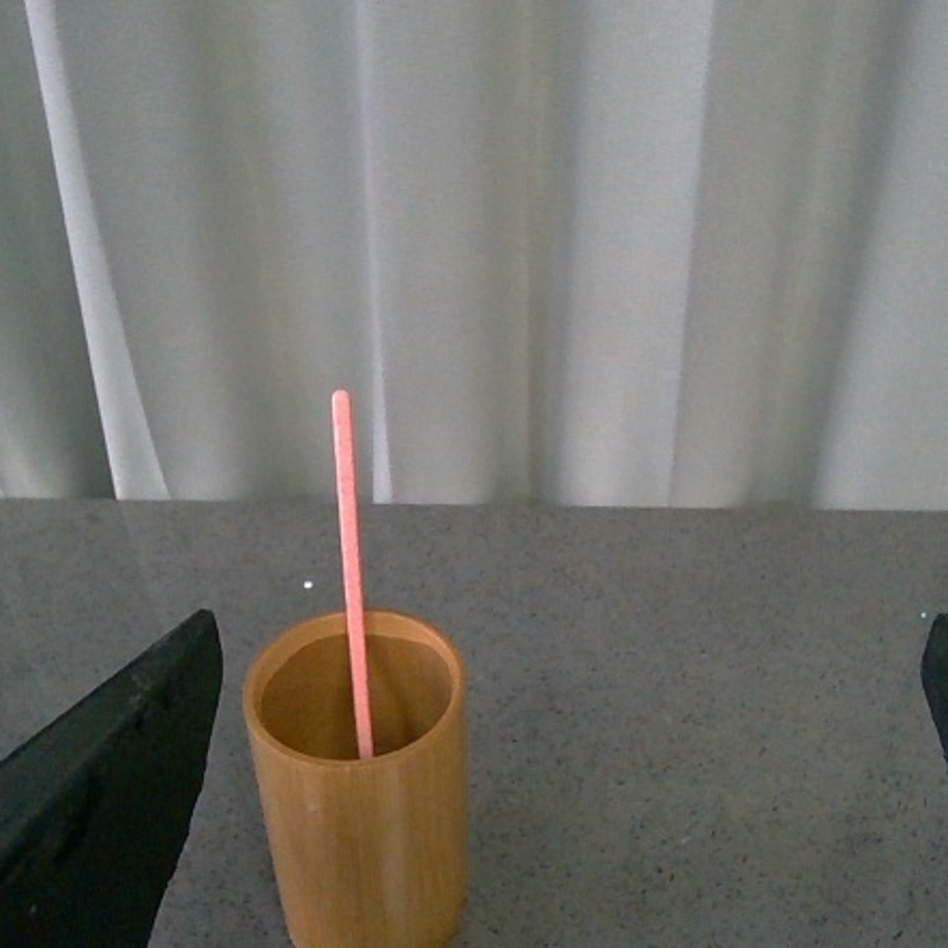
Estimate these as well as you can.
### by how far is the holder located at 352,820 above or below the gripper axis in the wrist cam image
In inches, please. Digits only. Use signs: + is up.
-7.3

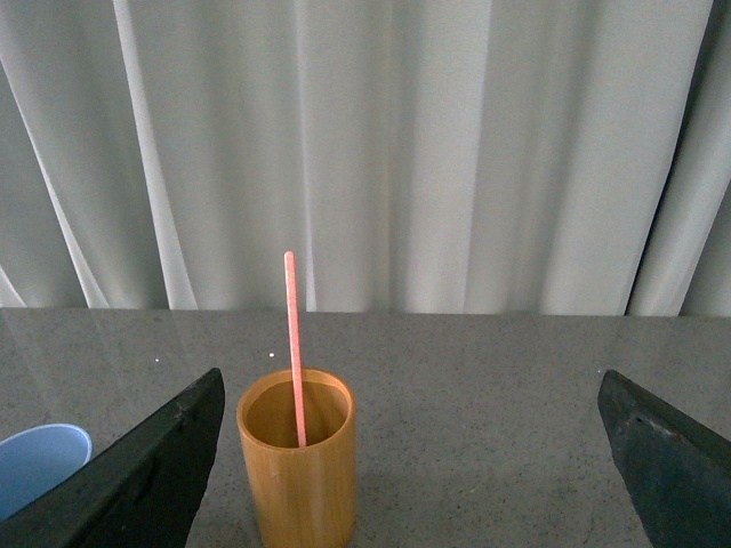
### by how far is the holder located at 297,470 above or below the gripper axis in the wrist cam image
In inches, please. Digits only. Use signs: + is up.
-7.0

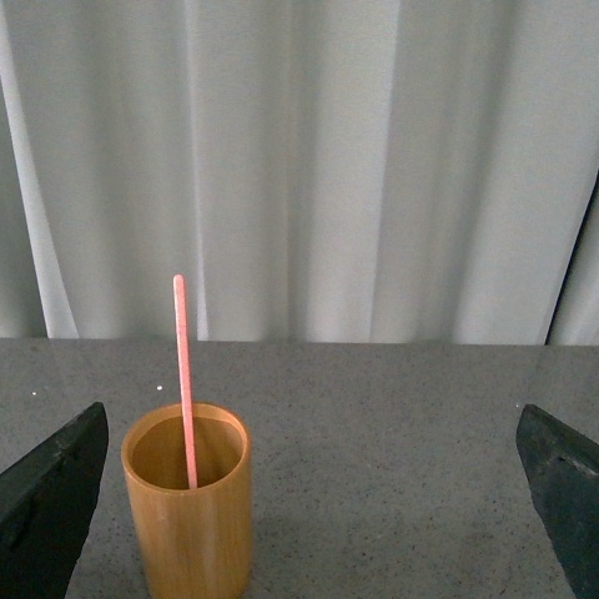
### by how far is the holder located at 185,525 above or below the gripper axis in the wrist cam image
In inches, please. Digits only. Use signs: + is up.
-7.4

